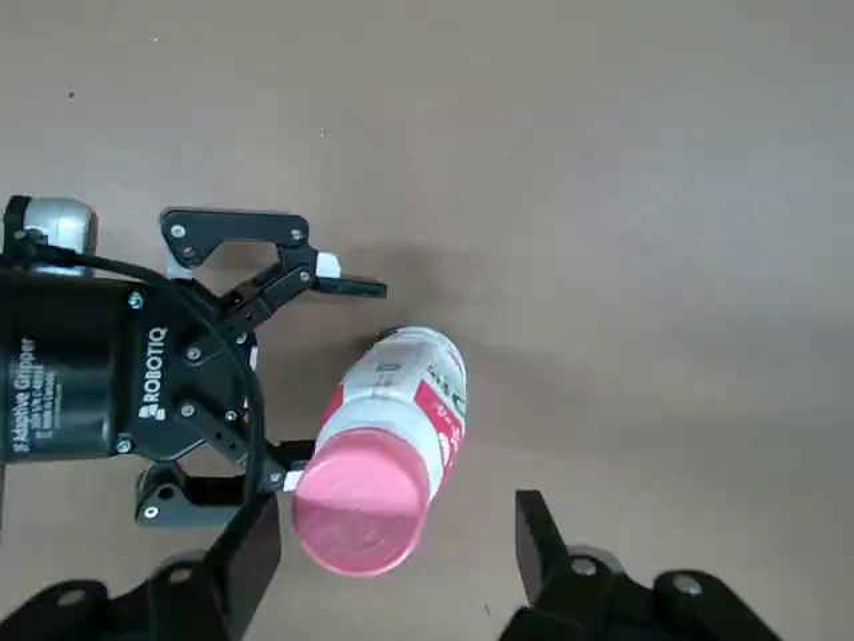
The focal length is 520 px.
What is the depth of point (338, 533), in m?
0.145
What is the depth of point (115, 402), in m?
0.176
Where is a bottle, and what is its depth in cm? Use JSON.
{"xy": [390, 440], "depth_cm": 15.7}
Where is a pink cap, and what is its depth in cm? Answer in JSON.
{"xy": [363, 490], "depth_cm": 14.5}
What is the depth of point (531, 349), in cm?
33.9
